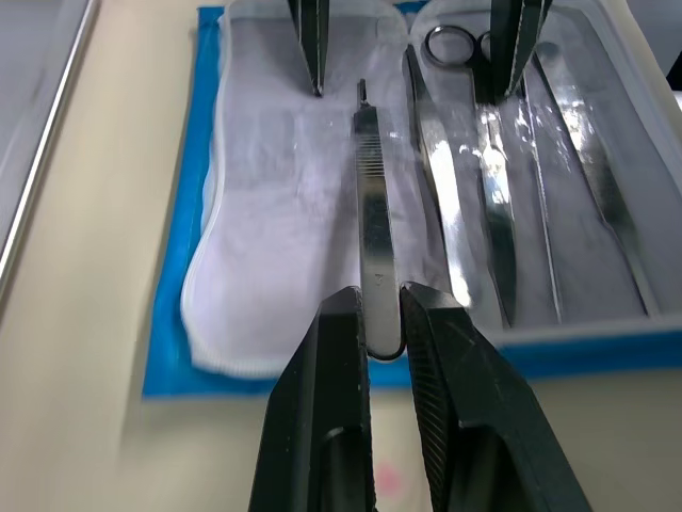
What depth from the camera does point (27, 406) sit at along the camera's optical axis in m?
0.127

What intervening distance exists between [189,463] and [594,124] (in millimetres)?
182

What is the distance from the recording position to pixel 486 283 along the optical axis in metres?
0.135

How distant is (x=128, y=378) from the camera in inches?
5.08

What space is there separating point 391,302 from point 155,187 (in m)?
0.105

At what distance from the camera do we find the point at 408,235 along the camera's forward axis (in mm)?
142

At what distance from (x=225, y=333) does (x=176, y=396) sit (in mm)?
22

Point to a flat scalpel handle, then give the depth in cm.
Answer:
[373, 229], 11.7 cm

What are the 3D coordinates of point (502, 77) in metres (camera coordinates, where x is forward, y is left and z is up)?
(0.162, -0.063, 0.069)

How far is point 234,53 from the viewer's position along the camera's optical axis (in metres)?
0.180

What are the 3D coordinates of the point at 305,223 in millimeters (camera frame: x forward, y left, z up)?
(146, 12, 11)

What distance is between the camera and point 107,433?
123 millimetres

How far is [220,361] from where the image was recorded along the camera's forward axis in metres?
0.126

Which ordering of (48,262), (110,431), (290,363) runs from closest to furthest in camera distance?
(290,363)
(110,431)
(48,262)

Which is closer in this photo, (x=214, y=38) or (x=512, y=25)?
(x=512, y=25)

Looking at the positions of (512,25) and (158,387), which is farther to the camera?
(512,25)

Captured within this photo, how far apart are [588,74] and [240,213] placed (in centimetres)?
15.0

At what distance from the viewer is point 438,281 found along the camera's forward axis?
0.445ft
